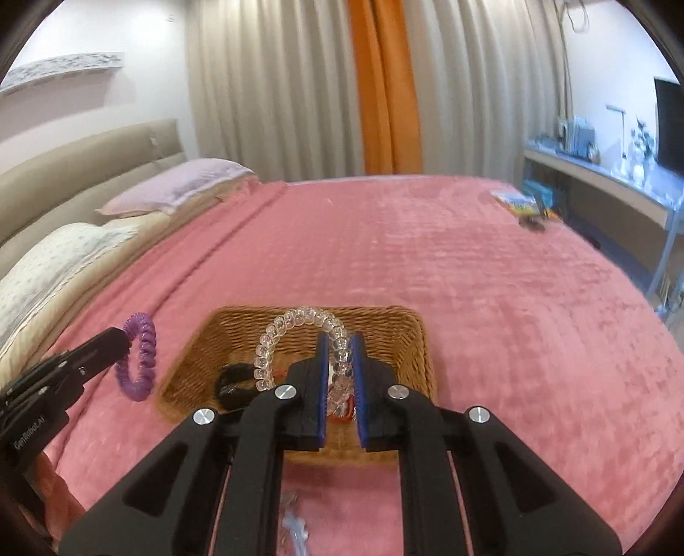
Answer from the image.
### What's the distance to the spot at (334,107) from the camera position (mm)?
1584 mm

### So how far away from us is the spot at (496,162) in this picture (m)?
1.618 m

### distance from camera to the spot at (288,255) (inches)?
23.8 in

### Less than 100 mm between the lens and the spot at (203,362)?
nope

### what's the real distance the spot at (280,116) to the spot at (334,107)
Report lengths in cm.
41.4 cm

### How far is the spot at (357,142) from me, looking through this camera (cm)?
171.4 cm

